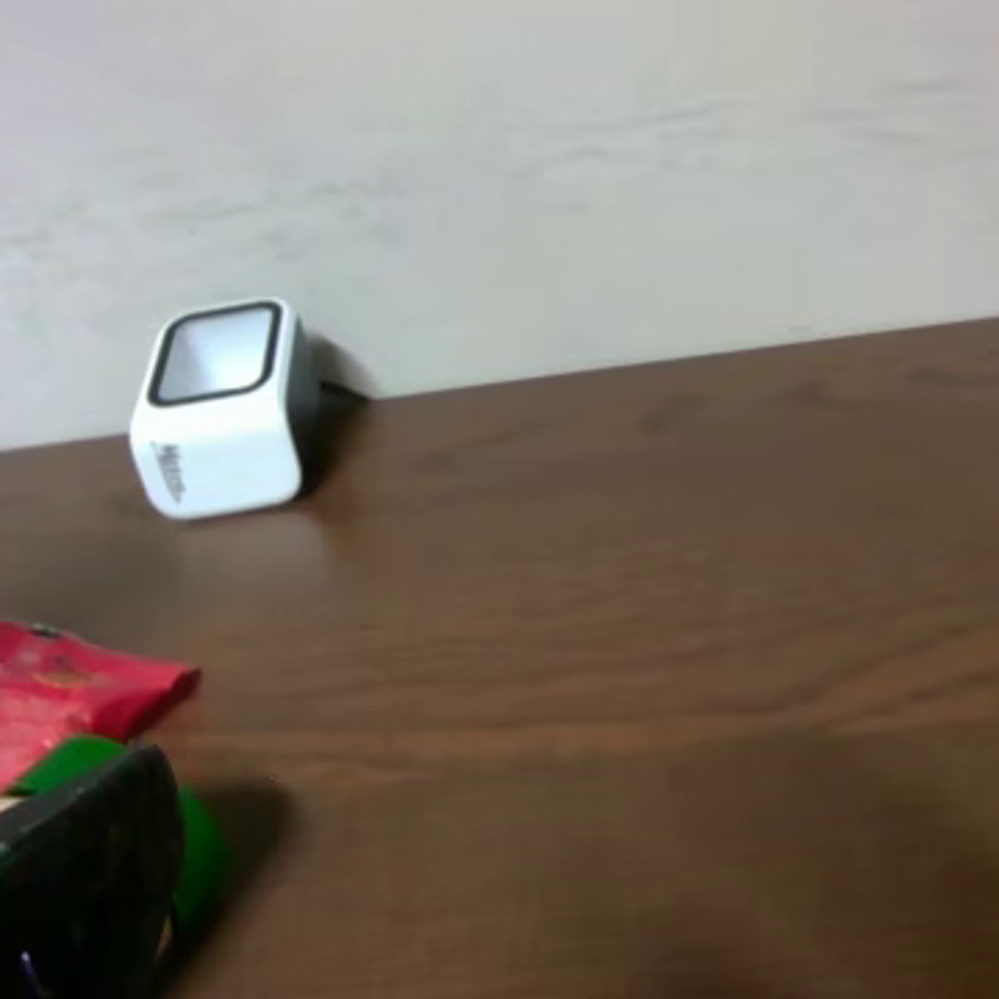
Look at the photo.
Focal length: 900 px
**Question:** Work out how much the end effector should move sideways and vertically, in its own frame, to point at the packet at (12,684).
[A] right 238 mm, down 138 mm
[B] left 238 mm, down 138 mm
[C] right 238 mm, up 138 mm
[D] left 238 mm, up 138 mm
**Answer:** B

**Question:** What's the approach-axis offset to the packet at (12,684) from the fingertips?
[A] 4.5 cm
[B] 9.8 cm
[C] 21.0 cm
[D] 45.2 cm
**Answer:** C

